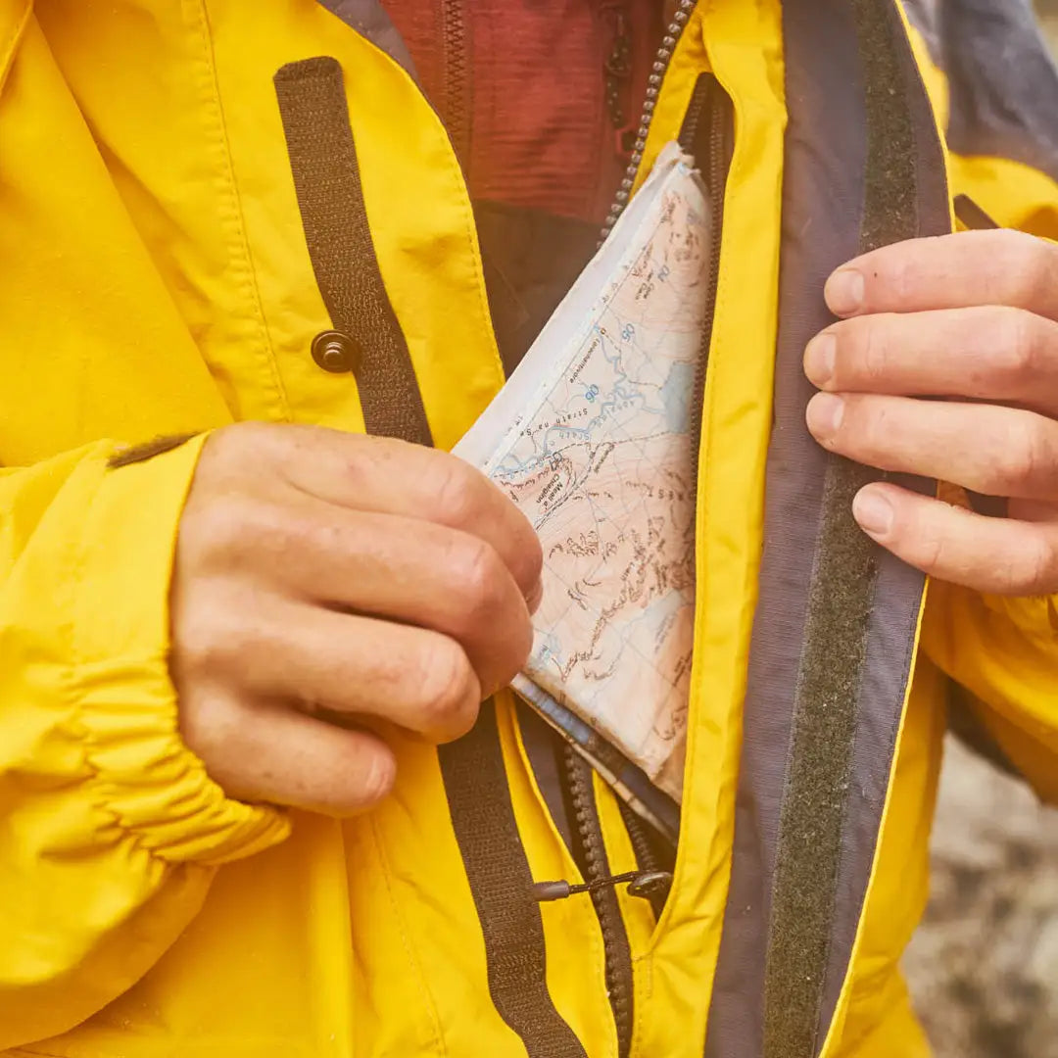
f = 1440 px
For the folded map @ <613, 488> and the elasticated cuff, whose distance to the camera is larger? Tell me briefly.
That's the folded map.
